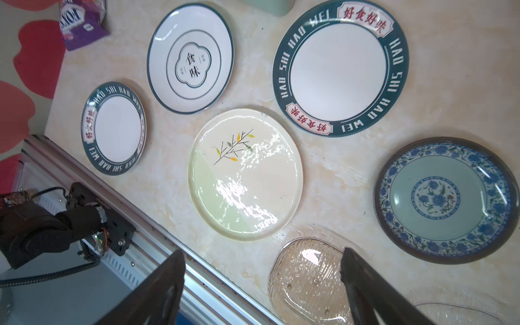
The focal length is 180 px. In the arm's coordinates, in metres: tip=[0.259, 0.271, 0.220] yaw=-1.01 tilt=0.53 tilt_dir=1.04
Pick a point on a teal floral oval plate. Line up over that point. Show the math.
Teal floral oval plate: pixel (447, 190)
Going straight down, the gripper lands at: (295, 190)
Gap right in the image ≈ 0.198 m
Gap up in the image ≈ 0.011 m
Image right, in the arm's axes = (cos(yaw), sin(yaw)) = (cos(-1.01), sin(-1.01)) = (0.532, -0.847)
Image up, in the arm's axes = (-sin(yaw), cos(yaw)) = (0.847, 0.532)
Move = gap right × image right + gap up × image up = 0.198 × (0.532, -0.847) + 0.011 × (0.847, 0.532) = (0.115, -0.162) m
Target = tip + move = (0.259, 0.271) + (0.115, -0.162) = (0.374, 0.109) m
Distance to move = √(0.115² + (-0.162)²) = 0.199 m
Lined up before the move (within 0.02 m)? 0.199 ≥ 0.02, so no
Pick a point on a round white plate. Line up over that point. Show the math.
Round white plate: pixel (190, 51)
Going straight down, the gripper lands at: (295, 190)
Gap right in the image ≈ -0.197 m
Gap up in the image ≈ 0.236 m
Image right, in the arm's axes = (cos(yaw), sin(yaw)) = (cos(-1.01), sin(-1.01)) = (0.532, -0.847)
Image up, in the arm's axes = (-sin(yaw), cos(yaw)) = (0.847, 0.532)
Move = gap right × image right + gap up × image up = -0.197 × (0.532, -0.847) + 0.236 × (0.847, 0.532) = (0.095, 0.292) m
Target = tip + move = (0.259, 0.271) + (0.095, 0.292) = (0.354, 0.563) m
Distance to move = √(0.095² + 0.292²) = 0.307 m
Lined up before the move (within 0.02 m)? 0.307 ≥ 0.02, so no
